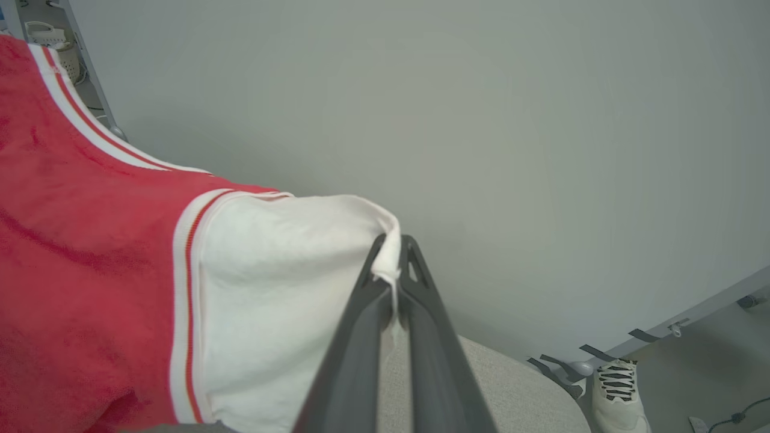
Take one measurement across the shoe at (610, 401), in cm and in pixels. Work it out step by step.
True size: about 10.2 cm
Edges: (592, 405), (638, 395)
Size in pixels = sqrt((638 - 592)^2 + (405 - 395)^2) = 47 px
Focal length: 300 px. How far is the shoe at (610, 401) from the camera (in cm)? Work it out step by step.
Depth = focal length * true size / size in pixels = 300 * 10.2 / 47 = 65.1 cm
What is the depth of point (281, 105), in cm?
47.4
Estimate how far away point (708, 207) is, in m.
0.34
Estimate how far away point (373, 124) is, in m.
0.43
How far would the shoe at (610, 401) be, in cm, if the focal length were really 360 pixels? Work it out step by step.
Depth = focal length * true size / size in pixels = 360 * 10.2 / 47 = 78.1 cm
